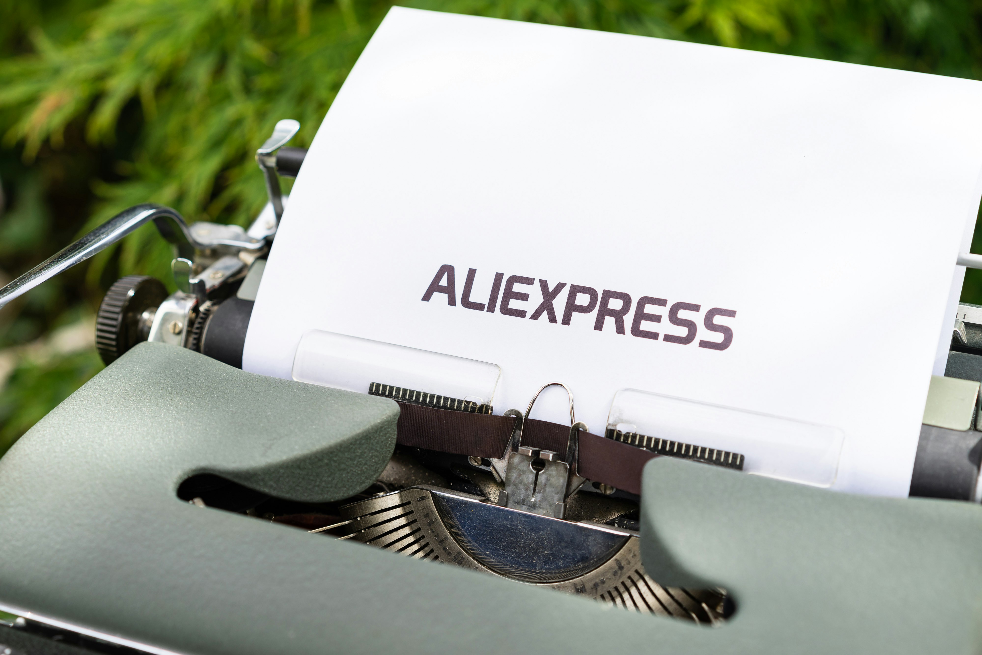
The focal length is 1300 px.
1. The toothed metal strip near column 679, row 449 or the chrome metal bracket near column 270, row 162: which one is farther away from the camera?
the chrome metal bracket
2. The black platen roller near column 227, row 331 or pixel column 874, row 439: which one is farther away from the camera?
the black platen roller near column 227, row 331
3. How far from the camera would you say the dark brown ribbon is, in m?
0.389 metres
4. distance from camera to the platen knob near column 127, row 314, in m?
0.434 metres
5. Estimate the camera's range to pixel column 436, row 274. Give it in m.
0.404 metres
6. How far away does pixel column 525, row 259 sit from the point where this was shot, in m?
0.400 metres
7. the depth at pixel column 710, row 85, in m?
0.418 metres
